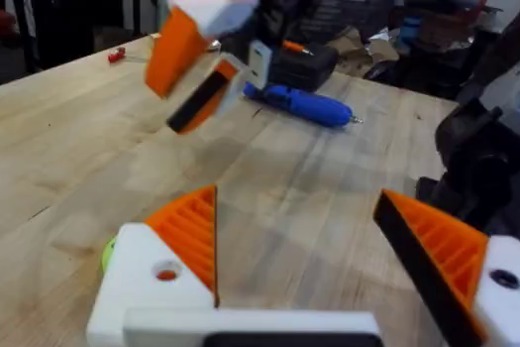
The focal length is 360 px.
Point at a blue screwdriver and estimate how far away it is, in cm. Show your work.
Pixel: (320, 109)
Edge pixels: (298, 116), (306, 92)
Size in the image = sqrt((306 - 298)^2 + (116 - 92)^2) = 25 px
True size ≈ 4.5 cm
Distance = focal length * true size / size in the image = 360 * 4.5 / 25 = 64.8 cm
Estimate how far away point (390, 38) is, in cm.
170.4
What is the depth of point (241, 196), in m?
0.463
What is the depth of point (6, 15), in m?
1.381
